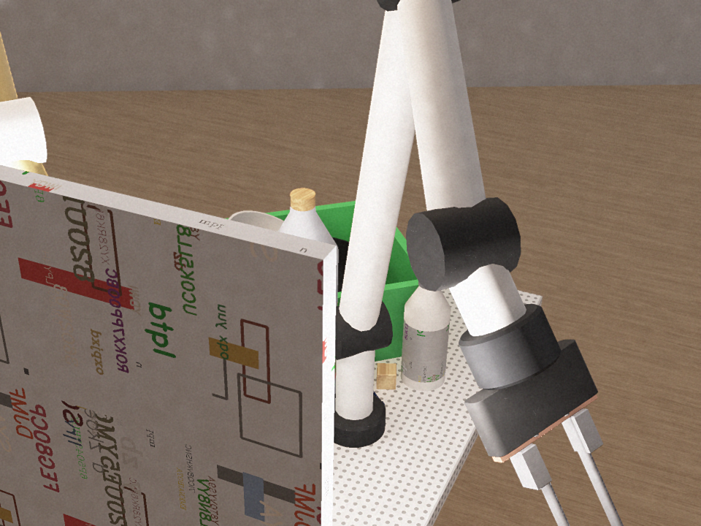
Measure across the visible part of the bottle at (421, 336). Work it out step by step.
Real span ≈ 6.0 cm
Edges: (403, 335), (447, 338)
Span in the image = √((447 − 403)² + (338 − 335)²) = 44 px
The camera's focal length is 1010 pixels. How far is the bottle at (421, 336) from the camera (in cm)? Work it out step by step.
Distance = focal length × real span / span in the image = 1010 × 6.0 / 44 = 137.7 cm
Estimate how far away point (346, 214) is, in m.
1.606
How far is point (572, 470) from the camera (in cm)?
245.8
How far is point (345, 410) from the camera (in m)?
1.285
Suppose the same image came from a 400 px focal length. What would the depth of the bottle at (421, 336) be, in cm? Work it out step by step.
Distance = focal length × real span / span in the image = 400 × 6.0 / 44 = 54.5 cm
